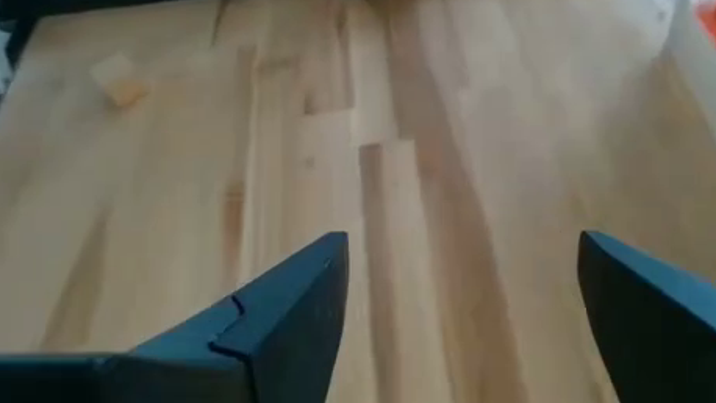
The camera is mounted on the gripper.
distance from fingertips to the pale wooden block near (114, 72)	43 centimeters
